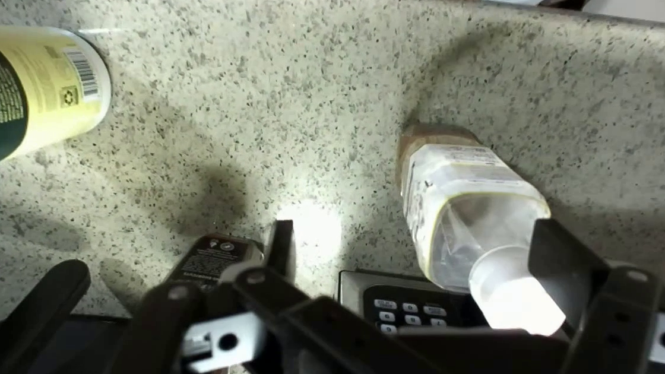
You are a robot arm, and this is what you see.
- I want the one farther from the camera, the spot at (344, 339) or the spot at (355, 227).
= spot at (355, 227)
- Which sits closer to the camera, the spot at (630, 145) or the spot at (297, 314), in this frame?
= spot at (297, 314)
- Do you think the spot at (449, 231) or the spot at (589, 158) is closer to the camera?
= spot at (449, 231)
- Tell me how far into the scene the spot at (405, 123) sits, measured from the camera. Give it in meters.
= 0.360
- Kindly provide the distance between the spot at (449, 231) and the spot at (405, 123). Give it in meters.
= 0.167
